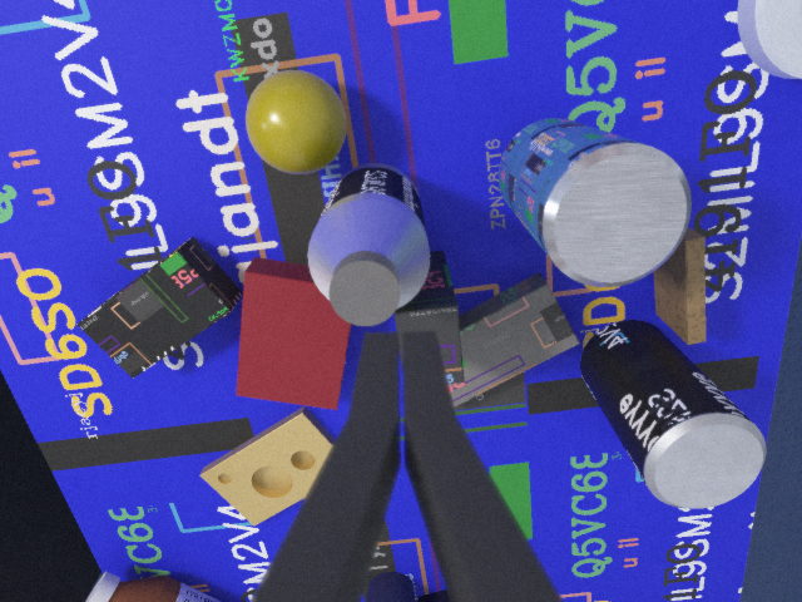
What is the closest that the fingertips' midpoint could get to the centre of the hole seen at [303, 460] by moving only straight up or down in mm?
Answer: 246
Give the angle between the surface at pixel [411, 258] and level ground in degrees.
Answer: 59
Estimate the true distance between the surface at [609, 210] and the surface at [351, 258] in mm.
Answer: 114
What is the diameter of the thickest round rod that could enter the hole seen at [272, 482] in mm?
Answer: 33
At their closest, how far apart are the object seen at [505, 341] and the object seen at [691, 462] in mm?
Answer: 15
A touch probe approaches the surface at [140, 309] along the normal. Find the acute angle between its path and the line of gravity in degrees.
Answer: 0
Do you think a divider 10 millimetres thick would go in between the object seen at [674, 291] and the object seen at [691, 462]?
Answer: No
